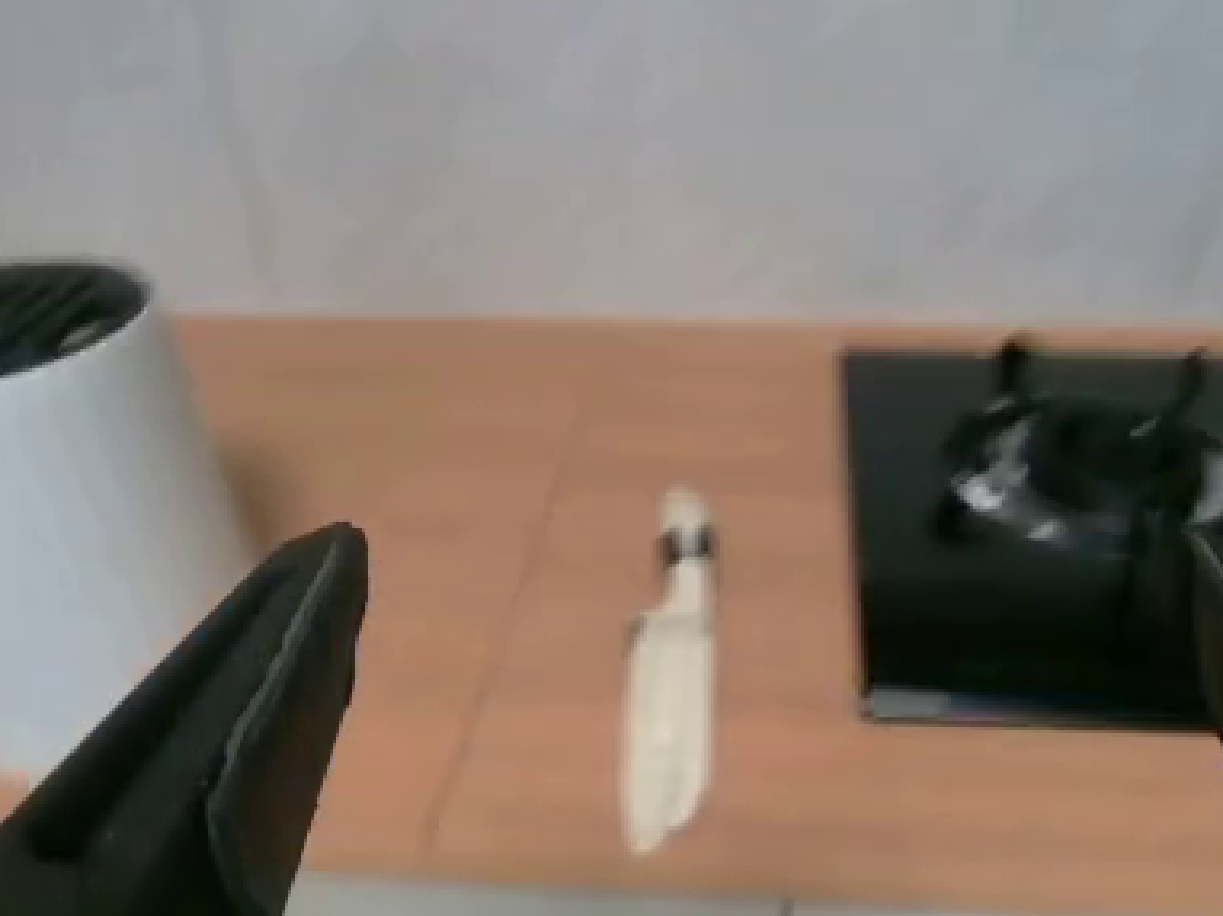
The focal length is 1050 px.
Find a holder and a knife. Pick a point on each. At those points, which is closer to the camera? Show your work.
Holder: at (8, 498), depth ≈ 40.8 cm
Knife: at (673, 674), depth ≈ 49.3 cm
Comparison: 40.8 < 49.3
Closer to the camera: holder
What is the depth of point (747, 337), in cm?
78.9
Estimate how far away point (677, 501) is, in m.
0.614
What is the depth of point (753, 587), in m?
0.559
